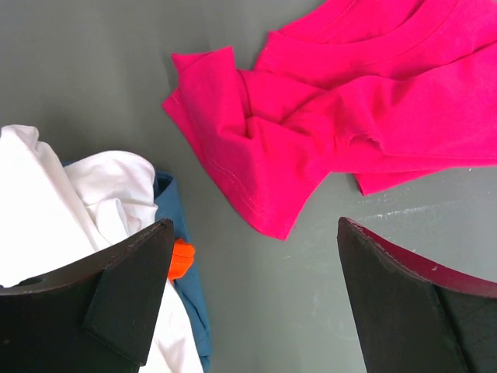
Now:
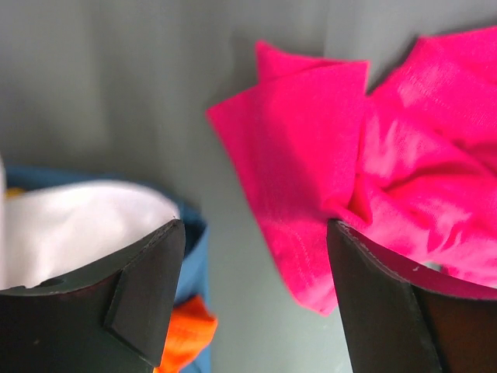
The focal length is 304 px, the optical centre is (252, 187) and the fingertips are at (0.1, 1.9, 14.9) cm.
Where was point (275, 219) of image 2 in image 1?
[214, 164]
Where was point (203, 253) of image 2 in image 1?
[176, 199]
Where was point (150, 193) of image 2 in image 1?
[134, 156]
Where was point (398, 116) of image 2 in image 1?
[269, 76]
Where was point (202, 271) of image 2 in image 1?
[179, 214]
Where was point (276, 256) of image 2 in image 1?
[225, 193]
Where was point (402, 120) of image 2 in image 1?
[273, 78]
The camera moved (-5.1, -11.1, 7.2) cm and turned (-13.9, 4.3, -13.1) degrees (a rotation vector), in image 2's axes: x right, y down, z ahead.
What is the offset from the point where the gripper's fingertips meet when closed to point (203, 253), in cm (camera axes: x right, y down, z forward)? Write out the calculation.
Match in image 1: (176, 199)
Lens distortion: small
Corrected for the turn = (176, 199) rotated by (13.9, -4.3, 13.1) degrees = (157, 103)
Disparity in y = 103 - 253 = -150 px
Pixels from centre = 103 - 187 = -84 px
Depth = (focal length * move down - pixels from centre * move ahead) / disparity = (304 * (-11.1) - (-84) * 7.2) / (-150) = (-3374.4 - (-604.8)) / (-150) = -2769.6 / (-150) = 18.5 cm
Right of the camera = (x - centre x) * depth / focal length = (203 - 252) * 18.5 / 304 = -3.0 cm
Down from the camera = (y - centre y) * depth / focal length = (253 - 187) * 18.5 / 304 = 4.0 cm
Offset = (right, down, depth) - fingertips = (-3.0, 4.0, 18.5) - (0.1, 1.9, 14.9) = (-3.1, 2.1, 3.6) cm
Would the fingertips close on that exact spot? no
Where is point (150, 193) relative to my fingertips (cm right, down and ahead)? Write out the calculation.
Match in image 1: (134, 156)
Lens distortion: small
Corrected for the turn = (134, 156) rotated by (13.9, -4.3, 13.1) degrees = (118, 44)
Disparity in y = 44 - 193 = -149 px
Pixels from centre = 44 - 187 = -143 px
Depth = (focal length * move down - pixels from centre * move ahead) / disparity = (304 * (-11.1) - (-143) * 7.2) / (-149) = (-3374.4 - (-1029.6)) / (-149) = -2344.8 / (-149) = 15.7 cm
Right of the camera = (x - centre x) * depth / focal length = (150 - 252) * 15.7 / 304 = -5.3 cm
Down from the camera = (y - centre y) * depth / focal length = (193 - 187) * 15.7 / 304 = 0.3 cm
Offset = (right, down, depth) - fingertips = (-5.3, 0.3, 15.7) - (0.1, 1.9, 14.9) = (-5.4, -1.6, 0.8) cm
Would the fingertips close on that exact spot? no
